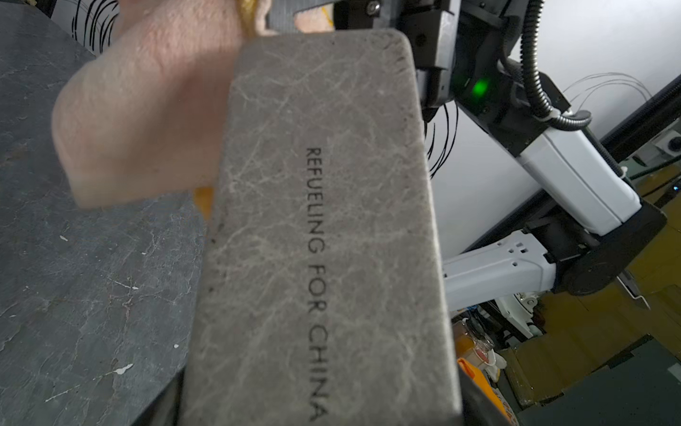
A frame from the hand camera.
Question: Depth reading at the spot at pixel (72, 154)?
Answer: about 12.8 cm

Question: Depth reading at the spot at pixel (397, 373)?
Answer: about 8.2 cm

Question: Depth reading at the spot at pixel (550, 262)?
Answer: about 41.2 cm

Question: Depth reading at the spot at pixel (386, 347)?
Answer: about 8.4 cm

Question: Depth reading at the spot at pixel (152, 425)?
Answer: about 7.4 cm

Question: Depth reading at the spot at pixel (278, 95)?
Answer: about 11.4 cm

Question: How far into the scene is the spot at pixel (495, 287), counting from the camera?
Answer: about 43.3 cm

Question: What's the distance between the spot at pixel (72, 154) and the spot at pixel (550, 262)?
Answer: about 47.3 cm

